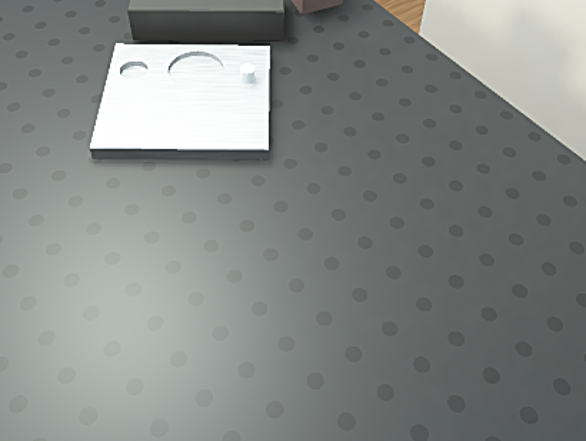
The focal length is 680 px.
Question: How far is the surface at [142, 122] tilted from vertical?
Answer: 90 degrees

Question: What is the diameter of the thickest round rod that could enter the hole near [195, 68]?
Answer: 4 cm

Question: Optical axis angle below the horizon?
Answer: 54 degrees

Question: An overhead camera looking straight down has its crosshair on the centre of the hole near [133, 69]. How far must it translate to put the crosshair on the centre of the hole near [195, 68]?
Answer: 4 cm

